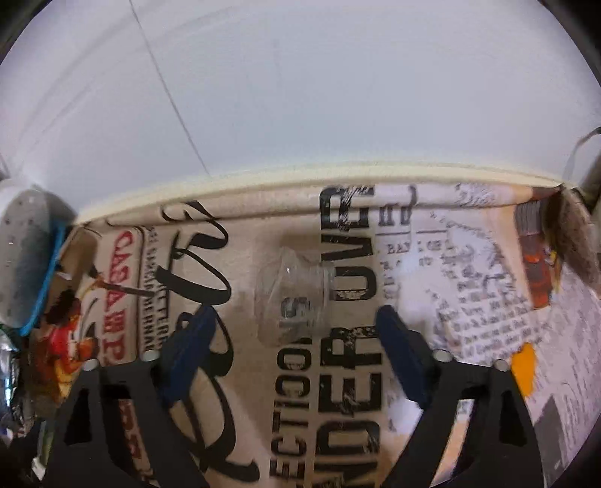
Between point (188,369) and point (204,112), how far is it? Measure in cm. ~15.6 cm
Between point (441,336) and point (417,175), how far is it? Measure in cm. ~12.2 cm
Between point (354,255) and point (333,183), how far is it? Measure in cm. ~5.6 cm
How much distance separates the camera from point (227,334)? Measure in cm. ~15.2 cm
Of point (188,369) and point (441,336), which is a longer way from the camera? Point (441,336)
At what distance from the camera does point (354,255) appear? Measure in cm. ~16.9 cm
